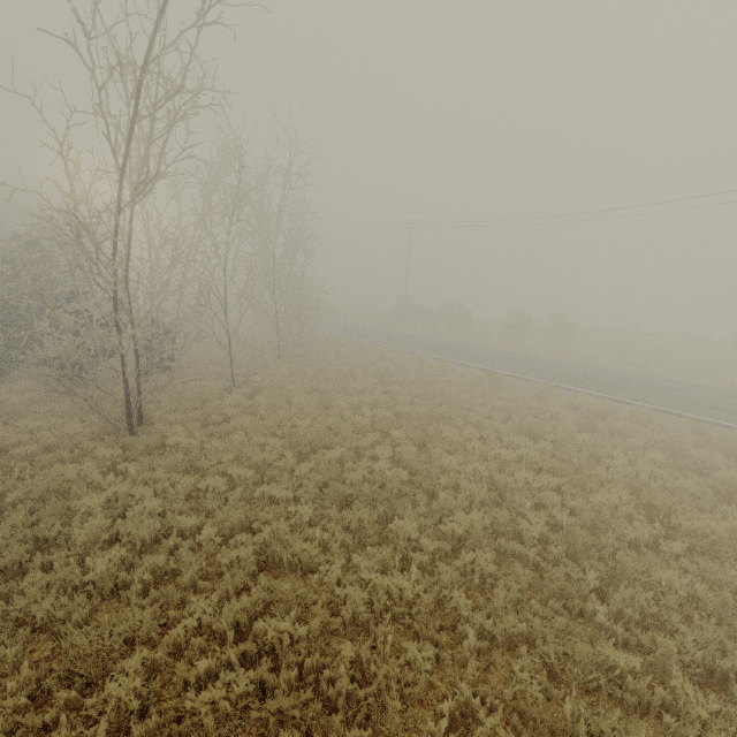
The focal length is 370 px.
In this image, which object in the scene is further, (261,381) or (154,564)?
(261,381)

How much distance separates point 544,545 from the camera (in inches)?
285

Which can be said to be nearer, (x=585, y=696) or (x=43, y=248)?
(x=585, y=696)

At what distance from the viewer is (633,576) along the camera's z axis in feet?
19.1

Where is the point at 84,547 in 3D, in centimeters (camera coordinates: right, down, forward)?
(-473, 298, 614)

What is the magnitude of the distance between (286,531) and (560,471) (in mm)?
6728

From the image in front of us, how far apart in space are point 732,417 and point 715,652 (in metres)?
13.1

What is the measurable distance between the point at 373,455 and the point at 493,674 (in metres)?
5.96

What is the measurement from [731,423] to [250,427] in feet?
55.8

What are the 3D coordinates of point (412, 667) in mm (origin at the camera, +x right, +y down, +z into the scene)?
(560, 3773, 4652)

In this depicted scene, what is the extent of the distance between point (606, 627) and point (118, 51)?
1347 cm

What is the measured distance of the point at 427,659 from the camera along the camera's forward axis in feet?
16.0

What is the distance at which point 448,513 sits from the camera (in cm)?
778

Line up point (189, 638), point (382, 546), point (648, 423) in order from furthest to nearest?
point (648, 423)
point (382, 546)
point (189, 638)

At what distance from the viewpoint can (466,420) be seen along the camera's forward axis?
1363 cm

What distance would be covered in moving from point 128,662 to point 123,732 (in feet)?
2.13

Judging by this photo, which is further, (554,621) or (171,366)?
(171,366)

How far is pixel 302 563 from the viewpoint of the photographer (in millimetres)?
6395

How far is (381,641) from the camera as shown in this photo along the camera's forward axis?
16.8ft

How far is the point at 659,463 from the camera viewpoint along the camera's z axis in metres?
10.1

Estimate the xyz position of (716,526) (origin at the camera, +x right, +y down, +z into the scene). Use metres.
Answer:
(6.60, 3.00, 6.98)

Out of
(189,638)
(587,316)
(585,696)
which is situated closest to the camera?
(585,696)

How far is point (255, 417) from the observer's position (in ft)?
43.7
